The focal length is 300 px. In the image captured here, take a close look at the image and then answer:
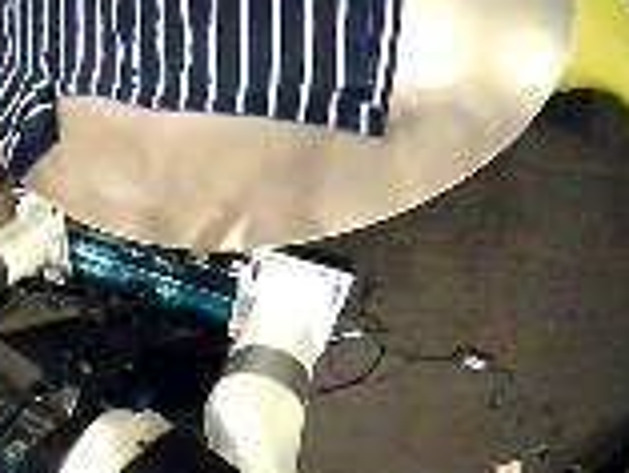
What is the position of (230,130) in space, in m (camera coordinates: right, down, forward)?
(-0.075, -0.105, 0.282)

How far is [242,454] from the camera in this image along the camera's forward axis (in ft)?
0.609

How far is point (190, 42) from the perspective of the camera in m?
0.248

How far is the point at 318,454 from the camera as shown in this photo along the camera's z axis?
5.282ft

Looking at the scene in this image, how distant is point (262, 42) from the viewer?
249 mm

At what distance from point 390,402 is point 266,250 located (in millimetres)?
1334

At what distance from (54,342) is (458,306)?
1.286 m

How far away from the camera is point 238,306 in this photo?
0.416m

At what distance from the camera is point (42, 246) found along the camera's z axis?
1.180ft

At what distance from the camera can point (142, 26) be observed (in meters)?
0.238

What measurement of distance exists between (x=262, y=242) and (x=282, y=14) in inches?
8.69

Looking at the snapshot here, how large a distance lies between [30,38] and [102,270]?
38.7 centimetres

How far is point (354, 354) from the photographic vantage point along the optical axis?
1.305 metres

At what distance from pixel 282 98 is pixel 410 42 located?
0.125 meters

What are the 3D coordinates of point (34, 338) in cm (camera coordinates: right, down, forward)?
(-42.1, 15.9, 30.9)

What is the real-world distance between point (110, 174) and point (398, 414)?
1607mm

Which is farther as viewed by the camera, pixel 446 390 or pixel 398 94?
pixel 446 390

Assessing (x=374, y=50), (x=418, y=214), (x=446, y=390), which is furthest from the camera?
(x=446, y=390)

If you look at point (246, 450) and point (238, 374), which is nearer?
point (246, 450)

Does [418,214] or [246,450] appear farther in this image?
[418,214]

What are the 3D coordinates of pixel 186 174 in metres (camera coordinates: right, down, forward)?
(-0.131, -0.069, 0.299)

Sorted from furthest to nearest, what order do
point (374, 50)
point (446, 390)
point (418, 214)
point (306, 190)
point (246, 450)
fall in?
point (446, 390)
point (418, 214)
point (306, 190)
point (374, 50)
point (246, 450)

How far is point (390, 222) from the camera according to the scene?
1.091 metres
